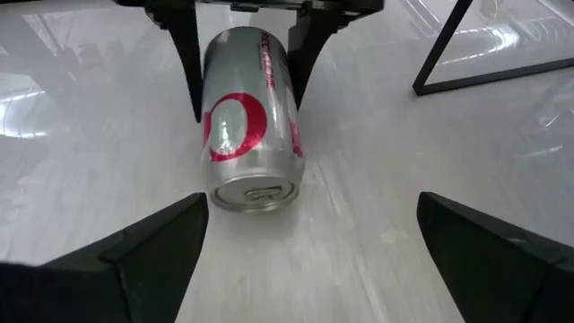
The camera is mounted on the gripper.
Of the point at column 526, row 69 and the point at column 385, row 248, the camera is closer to the point at column 385, row 248.
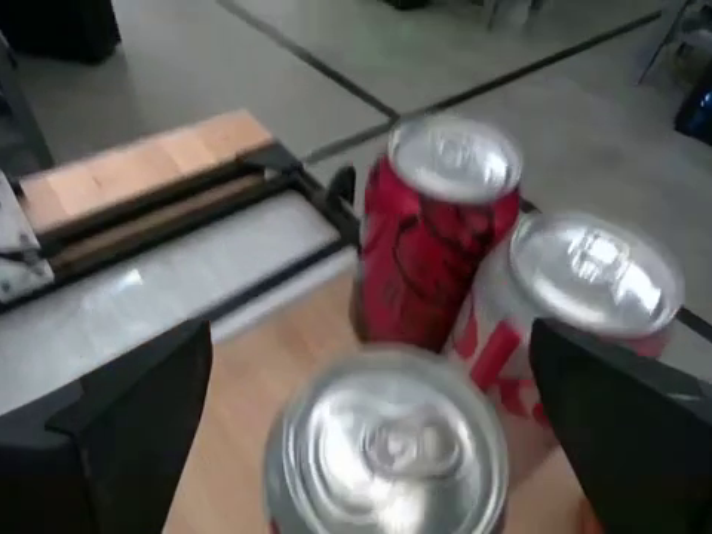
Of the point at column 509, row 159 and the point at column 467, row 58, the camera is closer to the point at column 509, row 159.
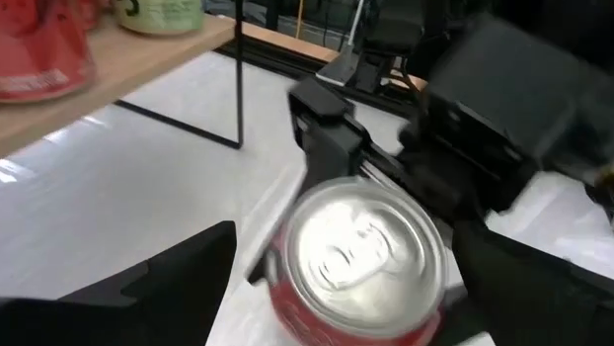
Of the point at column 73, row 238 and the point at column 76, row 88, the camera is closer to the point at column 76, row 88.
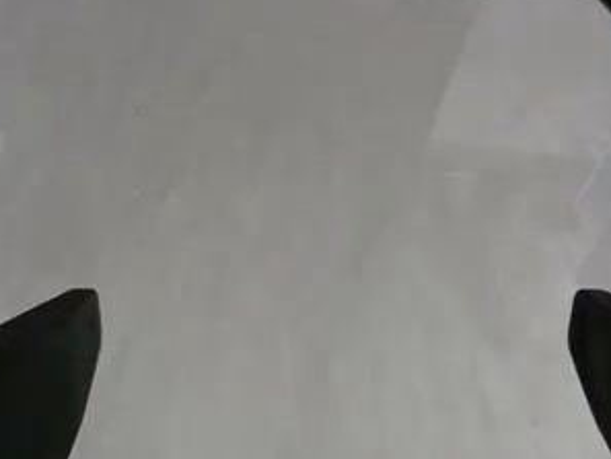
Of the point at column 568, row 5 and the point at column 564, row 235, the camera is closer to the point at column 564, row 235.
